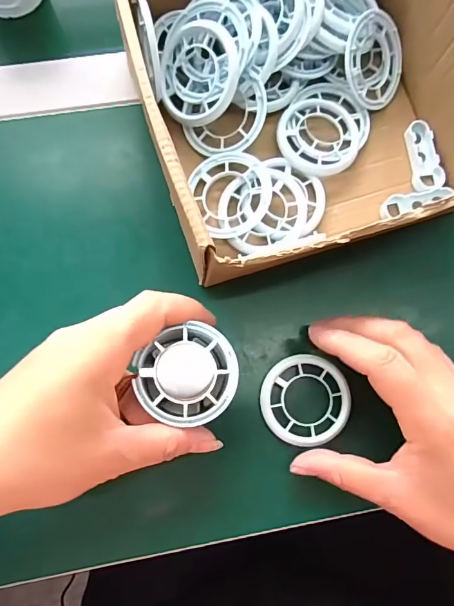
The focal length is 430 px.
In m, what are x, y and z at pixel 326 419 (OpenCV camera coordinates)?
(0.063, 0.076, 0.269)

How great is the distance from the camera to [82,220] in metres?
0.294

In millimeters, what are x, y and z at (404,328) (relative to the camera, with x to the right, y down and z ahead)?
(98, 16, 241)

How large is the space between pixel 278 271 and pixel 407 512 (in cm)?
16.1

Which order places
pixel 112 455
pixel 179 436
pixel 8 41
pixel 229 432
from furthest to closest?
pixel 8 41 > pixel 229 432 > pixel 179 436 > pixel 112 455

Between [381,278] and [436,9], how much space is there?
16.5 centimetres

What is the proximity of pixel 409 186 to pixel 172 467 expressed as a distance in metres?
0.250

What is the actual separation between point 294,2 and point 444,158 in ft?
0.461

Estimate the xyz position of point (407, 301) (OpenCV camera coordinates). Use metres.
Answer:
(0.123, 0.001, 0.299)

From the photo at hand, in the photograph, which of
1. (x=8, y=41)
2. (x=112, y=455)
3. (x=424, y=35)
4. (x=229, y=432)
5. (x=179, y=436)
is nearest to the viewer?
(x=112, y=455)

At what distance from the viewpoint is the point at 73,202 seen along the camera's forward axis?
11.66 inches

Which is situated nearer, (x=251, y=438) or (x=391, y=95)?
(x=251, y=438)

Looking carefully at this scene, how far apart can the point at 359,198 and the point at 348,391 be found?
0.133 m

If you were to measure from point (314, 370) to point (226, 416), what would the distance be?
0.065 meters

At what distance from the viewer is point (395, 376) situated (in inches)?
8.68

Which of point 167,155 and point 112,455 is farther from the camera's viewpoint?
point 167,155

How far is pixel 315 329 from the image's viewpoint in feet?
0.829

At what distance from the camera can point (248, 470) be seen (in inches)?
10.48

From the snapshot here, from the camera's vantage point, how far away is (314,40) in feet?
0.988

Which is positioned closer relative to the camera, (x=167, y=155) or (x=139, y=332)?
(x=139, y=332)

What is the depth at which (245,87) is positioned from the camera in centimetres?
29.1

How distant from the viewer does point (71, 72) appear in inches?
13.71

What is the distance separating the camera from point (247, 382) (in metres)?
0.273
